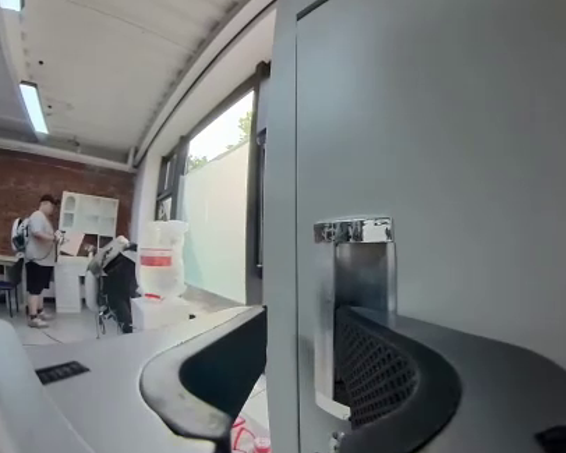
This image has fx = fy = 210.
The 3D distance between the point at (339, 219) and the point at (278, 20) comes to 21.0 cm.
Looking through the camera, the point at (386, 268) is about 8.6 cm away.
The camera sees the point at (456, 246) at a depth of 6.3 cm.
